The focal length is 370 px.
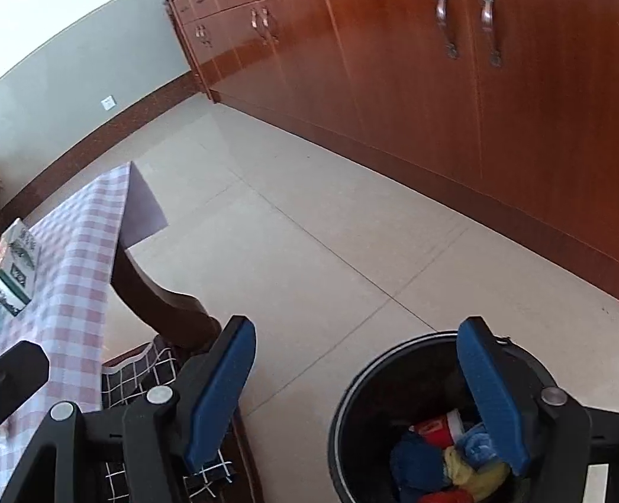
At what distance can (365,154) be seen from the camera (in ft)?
3.32

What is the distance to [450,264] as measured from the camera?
0.73 meters

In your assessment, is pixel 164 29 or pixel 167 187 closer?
pixel 167 187

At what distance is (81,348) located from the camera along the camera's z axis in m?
0.27

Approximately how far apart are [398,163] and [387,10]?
1.362 ft

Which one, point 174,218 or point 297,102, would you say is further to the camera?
point 174,218

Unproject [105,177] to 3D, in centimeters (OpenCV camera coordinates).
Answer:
(-31.4, -10.5, 48.3)

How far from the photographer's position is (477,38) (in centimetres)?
45.2

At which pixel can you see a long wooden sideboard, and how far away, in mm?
(470, 55), 488 mm

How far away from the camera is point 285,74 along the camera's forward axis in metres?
1.08

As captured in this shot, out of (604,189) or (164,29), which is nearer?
(604,189)

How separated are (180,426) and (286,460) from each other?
58.8 cm

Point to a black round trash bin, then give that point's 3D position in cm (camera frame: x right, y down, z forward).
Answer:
(351, 398), at (4.2, 15.7, 36.4)

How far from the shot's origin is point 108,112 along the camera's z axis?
7.261 ft

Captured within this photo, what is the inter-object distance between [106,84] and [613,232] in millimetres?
2814

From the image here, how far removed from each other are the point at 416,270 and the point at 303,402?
14.13 inches

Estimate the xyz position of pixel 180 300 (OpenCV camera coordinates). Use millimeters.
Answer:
(-241, 93, 642)

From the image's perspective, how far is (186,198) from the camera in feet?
4.34

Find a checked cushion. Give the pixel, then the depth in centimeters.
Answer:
(161, 369), 62.1 centimeters

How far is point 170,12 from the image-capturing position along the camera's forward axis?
6.181ft
